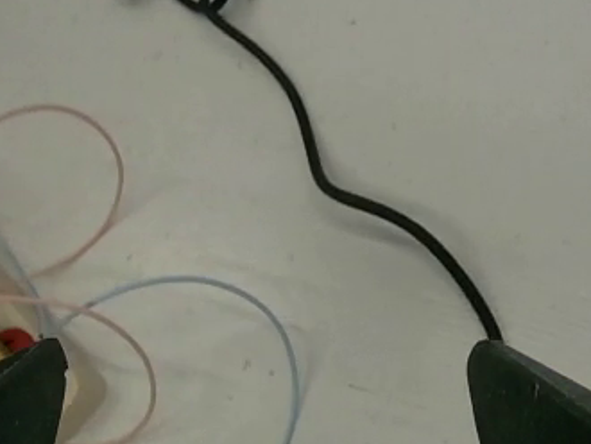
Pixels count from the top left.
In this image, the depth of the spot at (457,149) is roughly 39.1 centimeters.
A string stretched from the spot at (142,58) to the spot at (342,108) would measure 14.2 centimeters.
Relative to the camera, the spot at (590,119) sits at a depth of 37.8 centimeters.
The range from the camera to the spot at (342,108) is 41.7 centimeters.
